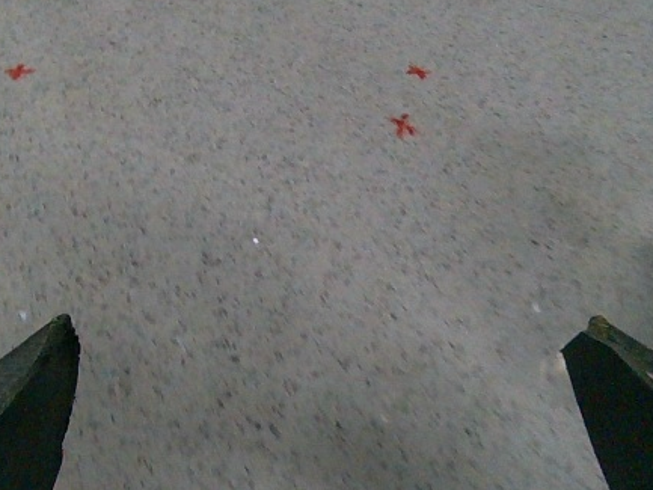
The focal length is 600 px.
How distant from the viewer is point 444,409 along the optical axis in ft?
0.720

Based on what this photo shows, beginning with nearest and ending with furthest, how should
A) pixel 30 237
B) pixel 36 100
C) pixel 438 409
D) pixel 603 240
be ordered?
pixel 438 409 → pixel 30 237 → pixel 603 240 → pixel 36 100

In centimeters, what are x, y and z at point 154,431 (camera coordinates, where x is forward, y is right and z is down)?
(20.4, -5.9, 6.4)

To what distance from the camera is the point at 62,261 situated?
0.242 m

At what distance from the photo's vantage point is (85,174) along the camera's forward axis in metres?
0.273

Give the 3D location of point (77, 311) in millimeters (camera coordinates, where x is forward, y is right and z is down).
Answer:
(229, -97, 26)

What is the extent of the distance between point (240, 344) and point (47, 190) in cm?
11.9

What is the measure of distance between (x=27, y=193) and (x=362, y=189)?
0.153m

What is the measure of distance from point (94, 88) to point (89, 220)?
0.308 ft

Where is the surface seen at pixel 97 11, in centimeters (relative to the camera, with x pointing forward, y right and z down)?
(35.6, -14.3, -14.6)

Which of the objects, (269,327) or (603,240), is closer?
(269,327)

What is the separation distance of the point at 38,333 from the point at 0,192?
0.667ft

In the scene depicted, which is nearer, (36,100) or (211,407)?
(211,407)

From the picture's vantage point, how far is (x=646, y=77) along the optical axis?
0.352 metres

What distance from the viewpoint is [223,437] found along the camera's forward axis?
0.205m

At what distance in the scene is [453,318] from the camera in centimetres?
24.2

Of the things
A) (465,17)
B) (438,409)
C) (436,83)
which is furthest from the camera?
(465,17)

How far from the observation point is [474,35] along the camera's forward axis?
36.6cm

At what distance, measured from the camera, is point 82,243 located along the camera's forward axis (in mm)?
249

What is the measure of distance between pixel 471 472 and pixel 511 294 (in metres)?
0.076

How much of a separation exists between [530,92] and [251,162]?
0.161 m

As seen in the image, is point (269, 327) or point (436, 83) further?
point (436, 83)

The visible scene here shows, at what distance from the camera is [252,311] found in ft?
0.775
